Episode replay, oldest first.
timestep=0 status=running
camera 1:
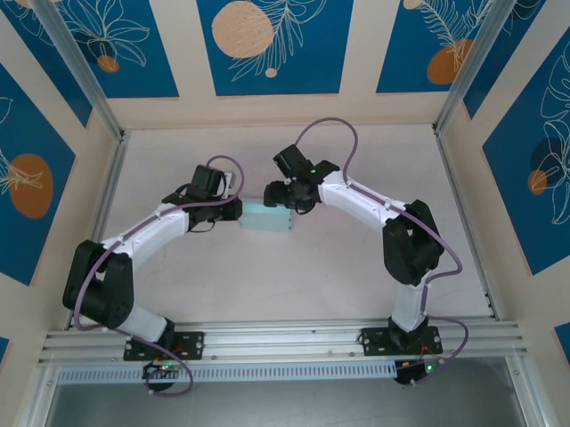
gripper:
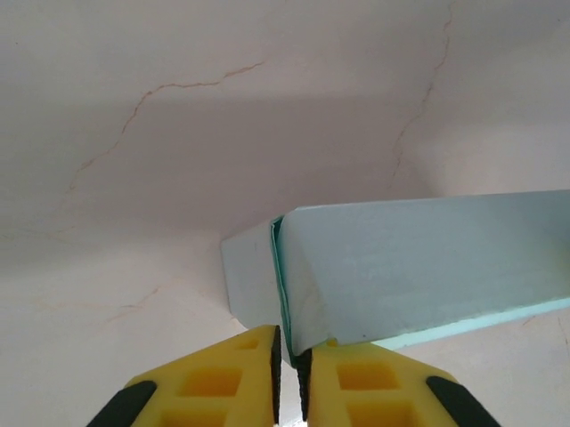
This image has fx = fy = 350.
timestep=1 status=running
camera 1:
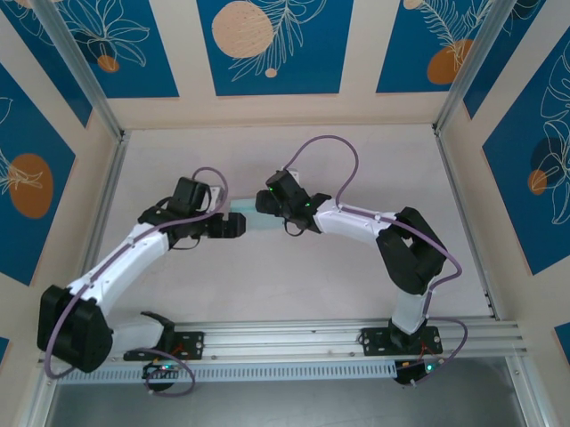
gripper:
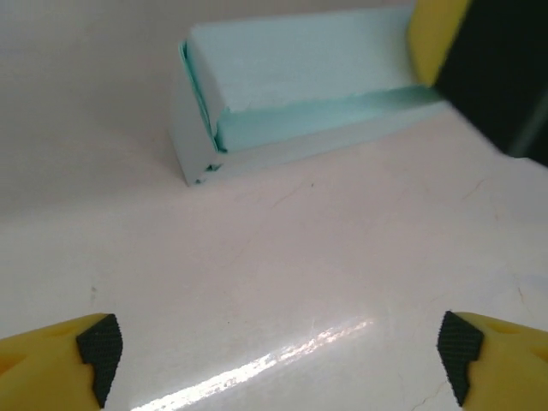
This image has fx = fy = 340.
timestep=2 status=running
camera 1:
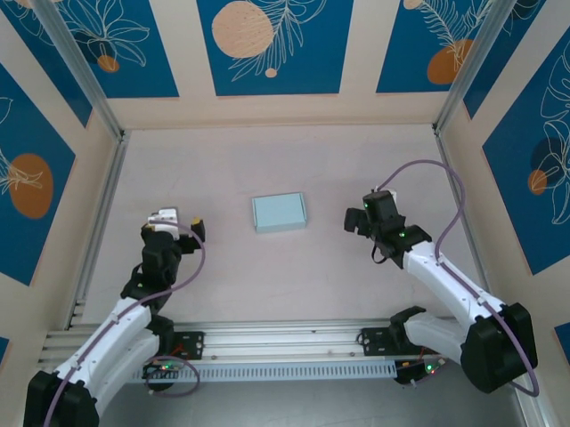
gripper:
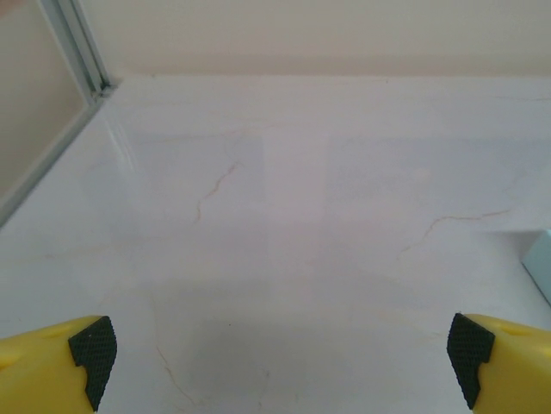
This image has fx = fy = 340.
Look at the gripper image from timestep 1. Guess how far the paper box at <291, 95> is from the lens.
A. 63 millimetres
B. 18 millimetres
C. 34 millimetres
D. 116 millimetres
D. 116 millimetres
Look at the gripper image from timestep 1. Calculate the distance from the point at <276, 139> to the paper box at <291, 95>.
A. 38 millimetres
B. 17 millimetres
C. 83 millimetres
B. 17 millimetres
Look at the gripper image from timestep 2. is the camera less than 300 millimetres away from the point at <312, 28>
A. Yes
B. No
B. No
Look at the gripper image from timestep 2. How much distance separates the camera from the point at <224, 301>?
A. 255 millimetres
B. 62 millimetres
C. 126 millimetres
A. 255 millimetres
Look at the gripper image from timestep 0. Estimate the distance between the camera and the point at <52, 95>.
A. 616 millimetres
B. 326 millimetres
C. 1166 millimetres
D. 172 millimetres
D. 172 millimetres
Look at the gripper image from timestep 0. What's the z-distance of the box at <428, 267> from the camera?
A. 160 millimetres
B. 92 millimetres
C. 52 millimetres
B. 92 millimetres
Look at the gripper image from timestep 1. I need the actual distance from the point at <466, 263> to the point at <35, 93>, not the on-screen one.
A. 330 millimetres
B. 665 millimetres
A. 330 millimetres
